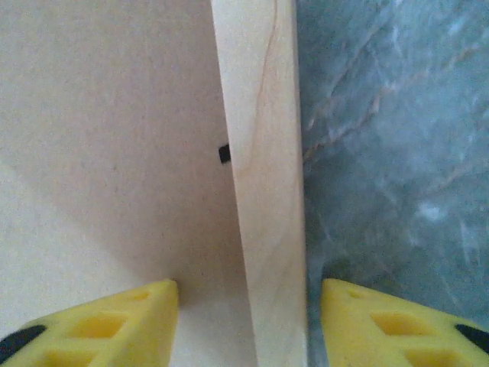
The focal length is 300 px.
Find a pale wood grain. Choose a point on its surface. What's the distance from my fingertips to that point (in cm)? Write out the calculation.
Where the fingertips would meet: pixel (248, 293), depth ≈ 9.3 cm
Pale wood grain: pixel (255, 30), depth ≈ 6.0 cm
Ahead = object depth - fingertip depth = 6.0 - 9.3 = -3.3 cm
Right of the fingertips ≈ 0.1 cm
Down from the fingertips ≈ -6.6 cm
Total distance = √(ahead² + right² + down²) = √((-3.3)² + 0.1² + (-6.6)²) = 7.4 cm
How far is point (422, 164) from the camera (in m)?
0.073
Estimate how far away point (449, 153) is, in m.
0.071
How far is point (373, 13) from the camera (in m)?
0.064
